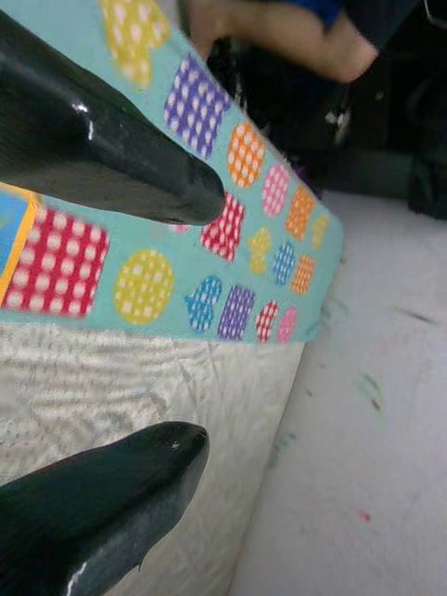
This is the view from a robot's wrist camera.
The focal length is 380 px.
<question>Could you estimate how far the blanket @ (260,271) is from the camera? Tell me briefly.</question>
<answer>That's 0.909 m.</answer>
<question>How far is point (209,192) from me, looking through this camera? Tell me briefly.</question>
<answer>I'd estimate 0.088 m.</answer>
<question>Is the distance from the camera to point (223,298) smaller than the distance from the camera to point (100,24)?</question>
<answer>Nope.</answer>
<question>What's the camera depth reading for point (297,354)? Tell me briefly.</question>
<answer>Roughly 1.302 m from the viewpoint.</answer>
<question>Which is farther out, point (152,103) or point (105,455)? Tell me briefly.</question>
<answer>I think point (152,103).</answer>
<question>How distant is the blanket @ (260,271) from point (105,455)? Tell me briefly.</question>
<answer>approx 0.839 m</answer>
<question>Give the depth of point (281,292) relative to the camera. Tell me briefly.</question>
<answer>1.041 m or so.</answer>
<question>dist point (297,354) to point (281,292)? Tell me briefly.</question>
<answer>I get 0.345 m.</answer>
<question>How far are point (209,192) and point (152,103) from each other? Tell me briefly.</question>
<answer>I get 0.497 m.</answer>
